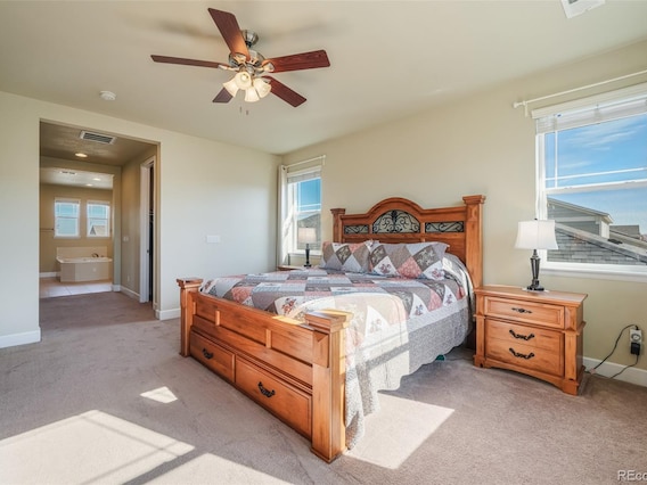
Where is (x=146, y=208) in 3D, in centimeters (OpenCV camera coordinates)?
(-313, -59, 552)

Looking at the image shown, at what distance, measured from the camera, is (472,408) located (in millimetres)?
2033

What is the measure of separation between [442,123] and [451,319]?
7.12 ft

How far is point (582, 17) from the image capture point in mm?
2090

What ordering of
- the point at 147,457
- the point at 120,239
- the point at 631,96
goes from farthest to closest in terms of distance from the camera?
1. the point at 120,239
2. the point at 631,96
3. the point at 147,457

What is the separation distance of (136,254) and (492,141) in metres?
5.97

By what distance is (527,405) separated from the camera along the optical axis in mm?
2052

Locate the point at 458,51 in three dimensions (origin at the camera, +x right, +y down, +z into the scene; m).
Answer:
(1.08, -1.53, 2.47)

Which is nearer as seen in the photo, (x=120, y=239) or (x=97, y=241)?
(x=120, y=239)

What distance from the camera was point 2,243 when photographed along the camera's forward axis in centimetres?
329

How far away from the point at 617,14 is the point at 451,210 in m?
1.82

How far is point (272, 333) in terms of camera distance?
195 centimetres

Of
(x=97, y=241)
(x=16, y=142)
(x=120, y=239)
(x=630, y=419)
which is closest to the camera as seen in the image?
(x=630, y=419)

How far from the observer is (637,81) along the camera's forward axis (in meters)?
2.37

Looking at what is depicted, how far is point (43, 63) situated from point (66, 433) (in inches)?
116

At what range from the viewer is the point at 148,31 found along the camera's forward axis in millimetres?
2268

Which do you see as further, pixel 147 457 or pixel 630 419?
pixel 630 419

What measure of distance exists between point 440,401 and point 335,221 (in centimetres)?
279

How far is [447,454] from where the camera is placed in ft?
5.21

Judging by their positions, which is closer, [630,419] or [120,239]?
[630,419]

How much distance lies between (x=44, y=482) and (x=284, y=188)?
4.60m

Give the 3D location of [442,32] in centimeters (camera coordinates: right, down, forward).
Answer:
(87, -153, 224)

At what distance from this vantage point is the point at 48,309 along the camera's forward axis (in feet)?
16.2
